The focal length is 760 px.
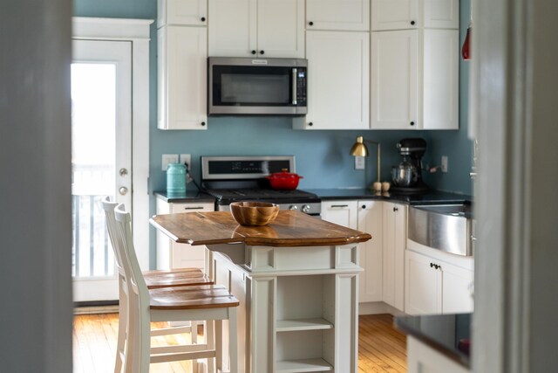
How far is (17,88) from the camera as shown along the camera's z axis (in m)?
0.63

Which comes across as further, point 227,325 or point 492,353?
point 227,325

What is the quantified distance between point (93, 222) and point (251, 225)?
2171 millimetres

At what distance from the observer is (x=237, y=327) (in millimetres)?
3422

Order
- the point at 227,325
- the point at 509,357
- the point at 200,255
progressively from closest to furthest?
the point at 509,357 → the point at 227,325 → the point at 200,255

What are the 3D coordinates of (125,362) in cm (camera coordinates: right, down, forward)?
(-68, 78, 336)

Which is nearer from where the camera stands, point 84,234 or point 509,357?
point 509,357

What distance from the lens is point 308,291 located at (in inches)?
135

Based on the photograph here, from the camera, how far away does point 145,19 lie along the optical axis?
531 cm

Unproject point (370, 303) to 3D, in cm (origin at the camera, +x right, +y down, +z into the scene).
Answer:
(65, 84, 543)

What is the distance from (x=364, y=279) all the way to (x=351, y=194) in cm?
59

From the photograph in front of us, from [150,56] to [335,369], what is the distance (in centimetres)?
292

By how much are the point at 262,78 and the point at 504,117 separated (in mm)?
4350

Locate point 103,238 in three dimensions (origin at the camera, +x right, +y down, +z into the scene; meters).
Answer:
(-1.24, 0.36, 5.36)

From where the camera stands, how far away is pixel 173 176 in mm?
5211

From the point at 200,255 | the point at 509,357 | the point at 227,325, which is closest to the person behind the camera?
the point at 509,357

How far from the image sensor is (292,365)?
3.35 m

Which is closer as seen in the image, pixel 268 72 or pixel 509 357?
pixel 509 357

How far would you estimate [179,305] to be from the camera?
3074 millimetres

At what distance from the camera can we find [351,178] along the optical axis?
5.80 metres

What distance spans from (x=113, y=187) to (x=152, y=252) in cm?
55

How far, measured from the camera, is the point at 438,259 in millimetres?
4629

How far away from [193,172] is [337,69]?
1.27 meters
